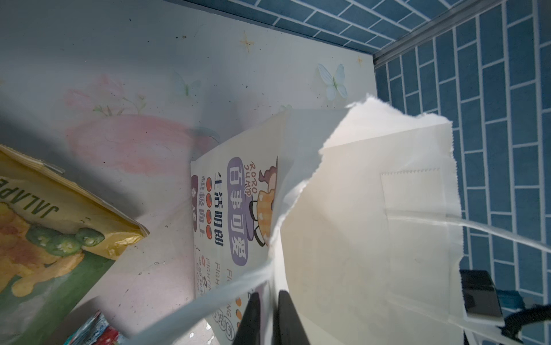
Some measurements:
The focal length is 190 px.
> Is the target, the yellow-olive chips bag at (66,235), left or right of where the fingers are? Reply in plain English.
The lateral correction needed for the yellow-olive chips bag at (66,235) is to the left.
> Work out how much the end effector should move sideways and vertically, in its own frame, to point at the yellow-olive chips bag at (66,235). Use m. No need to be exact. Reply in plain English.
To line the gripper up with the yellow-olive chips bag at (66,235) in its own frame, it should move 0.18 metres left and 0.03 metres down.
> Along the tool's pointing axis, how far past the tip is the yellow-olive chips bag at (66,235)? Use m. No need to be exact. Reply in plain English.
The forward distance from the fingertips along the approach axis to the yellow-olive chips bag at (66,235) is 0.08 metres.
